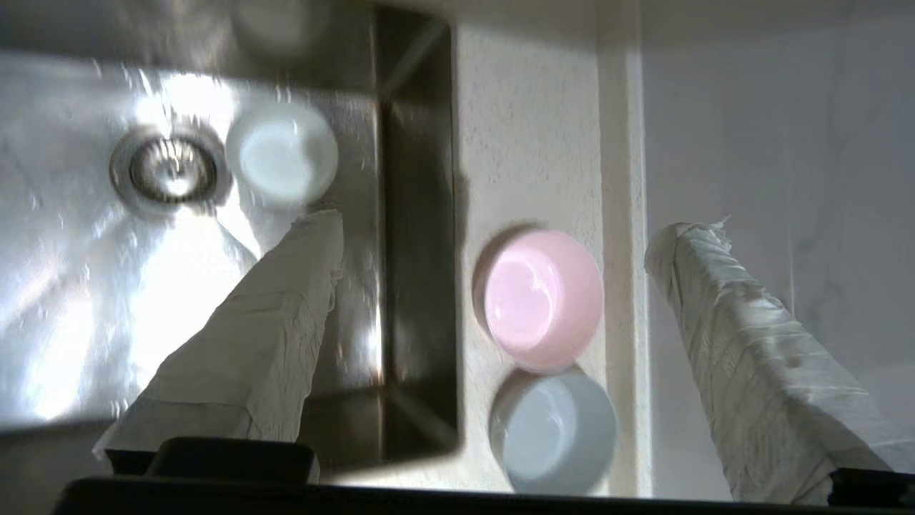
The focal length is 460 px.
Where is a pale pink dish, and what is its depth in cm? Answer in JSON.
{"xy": [545, 285], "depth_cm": 44.7}
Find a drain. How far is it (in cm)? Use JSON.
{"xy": [169, 174], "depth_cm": 50.8}
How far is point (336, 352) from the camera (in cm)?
56.9
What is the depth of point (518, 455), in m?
0.431
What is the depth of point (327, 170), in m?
0.565
